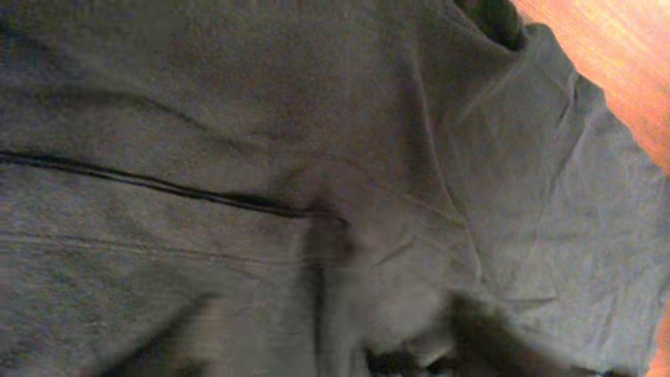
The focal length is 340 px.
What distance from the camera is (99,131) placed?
0.12 meters

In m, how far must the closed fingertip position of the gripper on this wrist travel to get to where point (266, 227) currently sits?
0.07

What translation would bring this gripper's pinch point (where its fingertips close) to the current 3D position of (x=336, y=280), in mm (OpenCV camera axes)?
(1, 13, 81)

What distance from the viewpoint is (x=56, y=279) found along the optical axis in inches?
4.42

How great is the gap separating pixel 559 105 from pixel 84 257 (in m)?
0.32

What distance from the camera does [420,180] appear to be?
20.0cm

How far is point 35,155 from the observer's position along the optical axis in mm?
110

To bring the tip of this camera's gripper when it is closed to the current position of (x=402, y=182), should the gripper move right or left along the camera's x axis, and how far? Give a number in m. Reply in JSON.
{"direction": "right", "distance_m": 0.039}

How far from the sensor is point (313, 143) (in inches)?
6.41

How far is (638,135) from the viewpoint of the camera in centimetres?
34.6

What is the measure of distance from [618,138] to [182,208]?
388 mm

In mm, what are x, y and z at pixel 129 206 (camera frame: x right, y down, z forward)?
(-76, 6, 124)

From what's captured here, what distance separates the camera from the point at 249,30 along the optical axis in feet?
0.47

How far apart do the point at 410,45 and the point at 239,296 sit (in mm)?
156

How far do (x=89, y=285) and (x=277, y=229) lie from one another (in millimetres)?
73

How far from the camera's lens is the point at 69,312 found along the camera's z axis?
0.12 meters

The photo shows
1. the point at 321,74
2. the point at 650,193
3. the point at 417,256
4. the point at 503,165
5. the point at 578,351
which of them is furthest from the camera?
the point at 650,193

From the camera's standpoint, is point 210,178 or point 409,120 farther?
point 409,120

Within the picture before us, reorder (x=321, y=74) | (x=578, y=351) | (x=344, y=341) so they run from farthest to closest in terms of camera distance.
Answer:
(x=578, y=351)
(x=344, y=341)
(x=321, y=74)

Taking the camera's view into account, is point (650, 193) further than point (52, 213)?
Yes

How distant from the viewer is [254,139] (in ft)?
0.49

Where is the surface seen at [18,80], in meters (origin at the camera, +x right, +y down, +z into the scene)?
(-0.101, -0.035, 0.107)

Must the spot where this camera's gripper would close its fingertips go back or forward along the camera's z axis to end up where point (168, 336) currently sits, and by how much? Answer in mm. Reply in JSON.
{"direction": "back", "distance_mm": 27}

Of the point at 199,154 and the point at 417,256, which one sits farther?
the point at 417,256

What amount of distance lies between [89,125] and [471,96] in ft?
0.66

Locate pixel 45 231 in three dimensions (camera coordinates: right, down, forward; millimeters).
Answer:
(-95, 14, 110)

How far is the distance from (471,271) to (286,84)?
0.571ft
